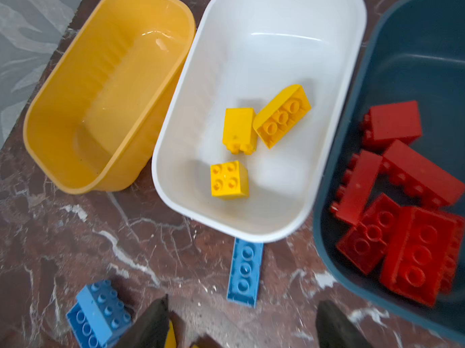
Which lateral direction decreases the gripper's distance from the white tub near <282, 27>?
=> Right
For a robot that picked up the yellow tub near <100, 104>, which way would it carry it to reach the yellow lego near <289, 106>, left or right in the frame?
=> Right
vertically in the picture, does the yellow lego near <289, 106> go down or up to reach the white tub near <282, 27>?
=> Up
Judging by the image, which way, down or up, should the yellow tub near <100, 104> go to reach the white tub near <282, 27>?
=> Up
